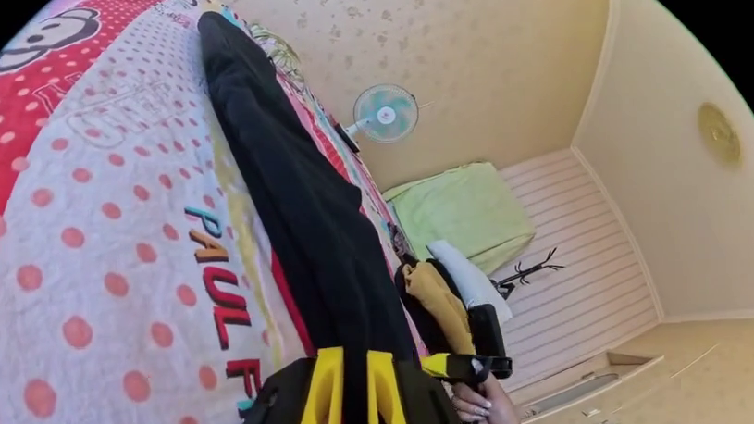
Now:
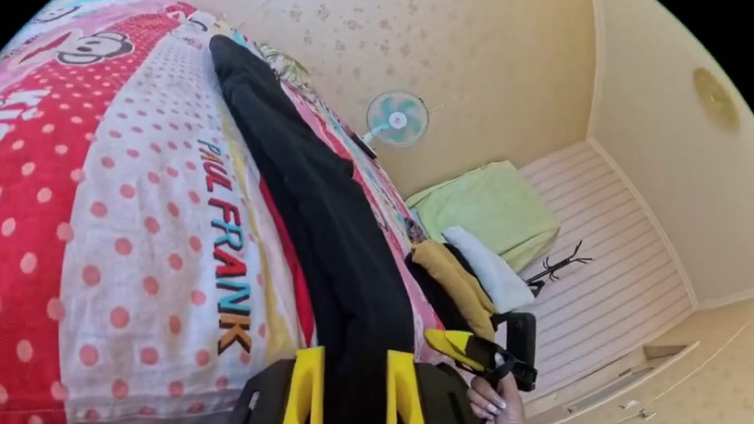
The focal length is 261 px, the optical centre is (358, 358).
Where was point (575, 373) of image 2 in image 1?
[539, 373]
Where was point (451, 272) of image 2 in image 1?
[442, 300]
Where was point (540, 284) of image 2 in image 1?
[510, 287]
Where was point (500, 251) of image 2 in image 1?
[473, 254]
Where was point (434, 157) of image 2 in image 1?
[416, 153]
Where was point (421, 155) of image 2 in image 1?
[403, 150]
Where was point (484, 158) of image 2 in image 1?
[466, 158]
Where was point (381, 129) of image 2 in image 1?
[367, 121]
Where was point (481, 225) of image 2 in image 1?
[457, 225]
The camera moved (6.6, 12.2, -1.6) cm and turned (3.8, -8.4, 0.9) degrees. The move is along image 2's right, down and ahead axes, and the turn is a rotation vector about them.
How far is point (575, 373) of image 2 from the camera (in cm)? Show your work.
In image 1: (539, 373)
Lens distortion: too large to triangulate
Depth ≈ 207.0 cm
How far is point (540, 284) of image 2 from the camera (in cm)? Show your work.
In image 1: (510, 287)
Lens distortion: too large to triangulate
Depth ≈ 210.2 cm
